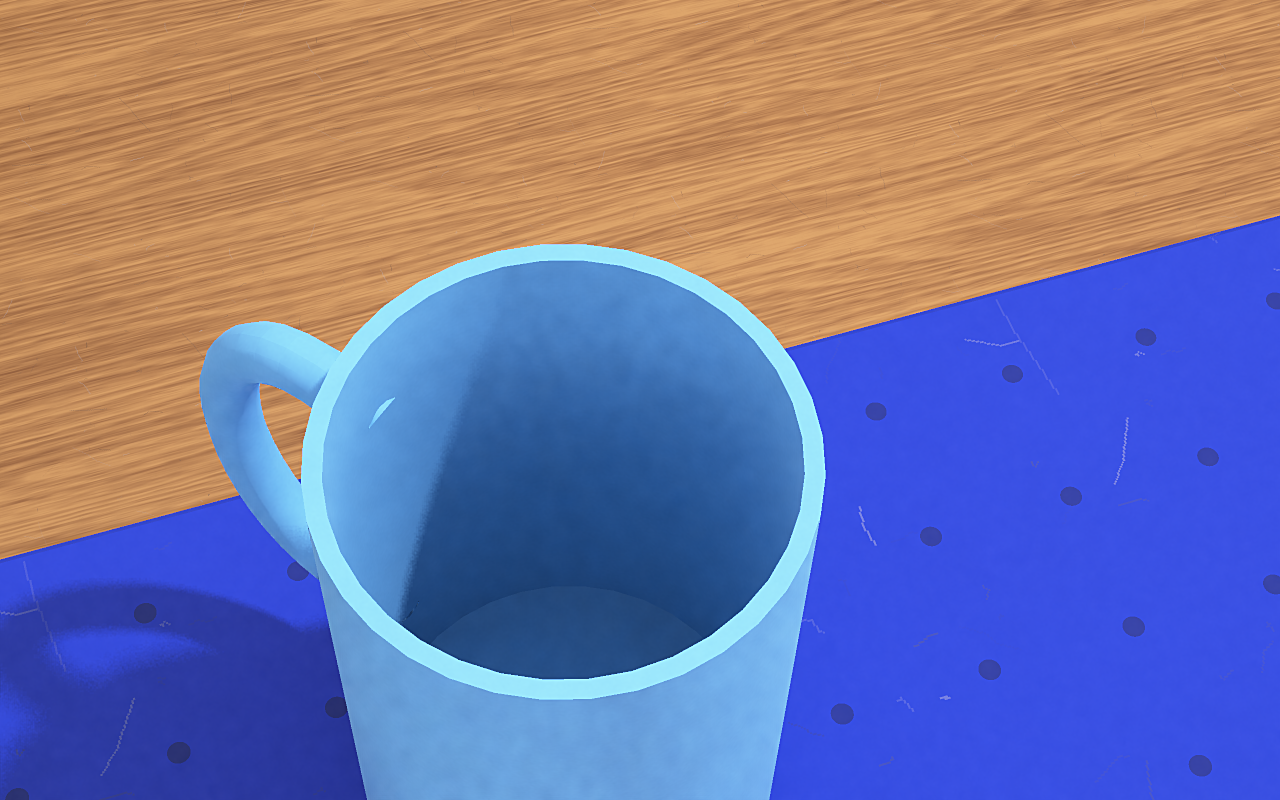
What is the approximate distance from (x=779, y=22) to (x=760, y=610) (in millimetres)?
1394

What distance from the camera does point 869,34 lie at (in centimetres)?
167.9

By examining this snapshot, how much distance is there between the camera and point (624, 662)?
0.441 meters

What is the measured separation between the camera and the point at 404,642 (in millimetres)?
321

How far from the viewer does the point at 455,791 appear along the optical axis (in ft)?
1.165

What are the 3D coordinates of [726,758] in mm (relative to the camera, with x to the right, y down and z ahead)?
(13, 55, 360)

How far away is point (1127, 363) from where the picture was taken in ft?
1.583

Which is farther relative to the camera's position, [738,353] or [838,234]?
[838,234]

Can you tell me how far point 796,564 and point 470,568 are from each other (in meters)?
0.116

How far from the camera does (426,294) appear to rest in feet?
1.150

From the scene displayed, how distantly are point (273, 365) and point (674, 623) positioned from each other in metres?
0.114

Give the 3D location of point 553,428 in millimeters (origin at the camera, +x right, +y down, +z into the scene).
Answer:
(-15, 5, 397)

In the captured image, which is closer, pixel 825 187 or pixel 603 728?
pixel 603 728

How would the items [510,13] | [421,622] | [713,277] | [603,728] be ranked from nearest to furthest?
1. [603,728]
2. [421,622]
3. [713,277]
4. [510,13]

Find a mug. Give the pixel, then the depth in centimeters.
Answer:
(544, 525), 42.7 centimeters

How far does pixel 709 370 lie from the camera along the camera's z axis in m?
0.366

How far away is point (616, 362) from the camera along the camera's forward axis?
378 mm

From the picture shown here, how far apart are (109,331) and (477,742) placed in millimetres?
1247
